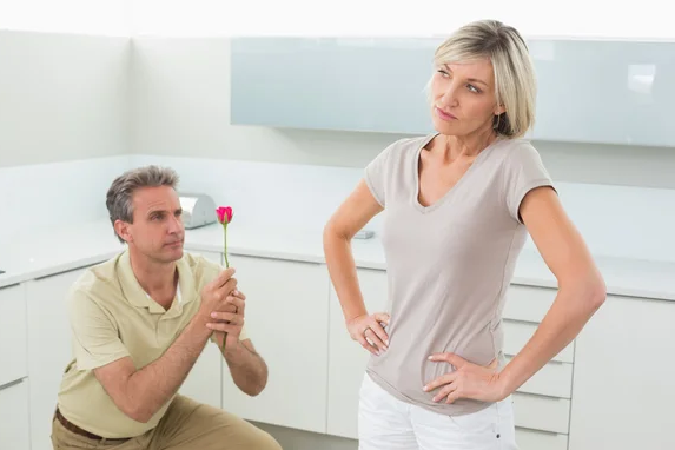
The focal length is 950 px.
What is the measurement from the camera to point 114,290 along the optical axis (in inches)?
95.1

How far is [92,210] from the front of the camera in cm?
420

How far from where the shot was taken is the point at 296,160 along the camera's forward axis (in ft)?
13.3

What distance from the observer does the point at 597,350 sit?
3.11 meters

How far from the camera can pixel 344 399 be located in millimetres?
3482

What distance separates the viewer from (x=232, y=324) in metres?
2.25

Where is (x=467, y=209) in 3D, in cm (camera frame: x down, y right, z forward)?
(-3, 23, 171)

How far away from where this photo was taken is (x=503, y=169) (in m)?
1.71

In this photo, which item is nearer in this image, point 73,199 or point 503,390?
point 503,390

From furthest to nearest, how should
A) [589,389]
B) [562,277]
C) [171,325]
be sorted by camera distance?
[589,389]
[171,325]
[562,277]

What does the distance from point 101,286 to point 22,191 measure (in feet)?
5.19

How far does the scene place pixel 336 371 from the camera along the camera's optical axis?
3.47 meters

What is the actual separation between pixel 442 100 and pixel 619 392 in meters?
1.73

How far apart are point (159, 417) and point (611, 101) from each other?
181 centimetres

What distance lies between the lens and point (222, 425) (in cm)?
257

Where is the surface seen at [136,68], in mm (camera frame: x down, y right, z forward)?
(-710, -916, 4299)

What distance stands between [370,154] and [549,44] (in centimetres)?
96

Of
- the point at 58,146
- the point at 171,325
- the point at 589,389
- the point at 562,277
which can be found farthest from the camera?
the point at 58,146

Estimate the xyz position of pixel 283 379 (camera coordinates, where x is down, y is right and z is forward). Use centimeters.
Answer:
(58, -20, 357)

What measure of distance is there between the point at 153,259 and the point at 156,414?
16.0 inches

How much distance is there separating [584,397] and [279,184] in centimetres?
162

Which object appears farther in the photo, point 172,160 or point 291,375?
point 172,160
